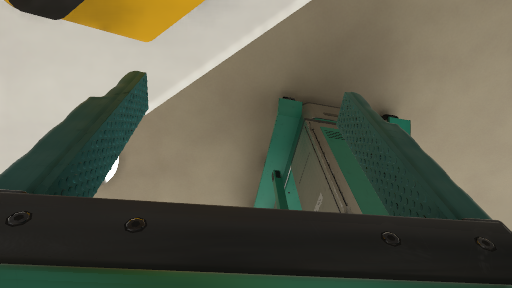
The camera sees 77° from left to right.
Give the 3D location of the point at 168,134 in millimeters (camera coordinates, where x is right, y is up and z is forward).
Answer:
(-373, 40, 1379)

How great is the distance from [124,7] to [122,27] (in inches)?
0.86

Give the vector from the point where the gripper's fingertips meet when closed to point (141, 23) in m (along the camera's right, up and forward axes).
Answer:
(-0.070, 0.052, 0.010)

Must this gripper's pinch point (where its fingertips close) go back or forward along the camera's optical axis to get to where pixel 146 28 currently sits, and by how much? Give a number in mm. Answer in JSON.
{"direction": "forward", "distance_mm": 20}

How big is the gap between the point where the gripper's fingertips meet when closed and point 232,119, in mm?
1158

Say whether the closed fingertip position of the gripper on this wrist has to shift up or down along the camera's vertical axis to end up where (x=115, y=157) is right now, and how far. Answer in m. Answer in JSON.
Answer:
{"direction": "down", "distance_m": 0.034}

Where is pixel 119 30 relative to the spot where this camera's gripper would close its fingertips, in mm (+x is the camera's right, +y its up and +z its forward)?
(-82, 45, 2)

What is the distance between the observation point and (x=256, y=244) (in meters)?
0.070

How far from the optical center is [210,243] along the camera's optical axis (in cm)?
6.9

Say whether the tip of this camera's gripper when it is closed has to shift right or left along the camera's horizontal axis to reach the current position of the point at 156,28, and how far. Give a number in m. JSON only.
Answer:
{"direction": "left", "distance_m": 0.066}

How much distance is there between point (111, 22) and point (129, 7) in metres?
0.015

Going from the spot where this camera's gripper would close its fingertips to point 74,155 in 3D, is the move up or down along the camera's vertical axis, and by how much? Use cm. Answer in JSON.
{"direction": "down", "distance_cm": 3.2}

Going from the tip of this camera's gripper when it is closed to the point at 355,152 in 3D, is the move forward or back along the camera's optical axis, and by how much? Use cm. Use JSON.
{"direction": "back", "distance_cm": 2.7}

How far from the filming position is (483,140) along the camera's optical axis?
1.480 metres

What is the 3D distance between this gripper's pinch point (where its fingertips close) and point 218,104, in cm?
113.2

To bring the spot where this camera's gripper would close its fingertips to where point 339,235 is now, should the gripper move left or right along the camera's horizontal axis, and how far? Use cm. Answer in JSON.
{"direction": "right", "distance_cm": 2.5}

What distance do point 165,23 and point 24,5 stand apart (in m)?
0.116

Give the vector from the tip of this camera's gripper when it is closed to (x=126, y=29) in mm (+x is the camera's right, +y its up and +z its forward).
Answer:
(-79, 47, 6)

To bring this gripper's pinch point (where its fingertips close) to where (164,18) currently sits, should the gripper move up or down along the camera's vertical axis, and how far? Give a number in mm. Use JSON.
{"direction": "up", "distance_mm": 60}

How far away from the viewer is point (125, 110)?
0.158 meters
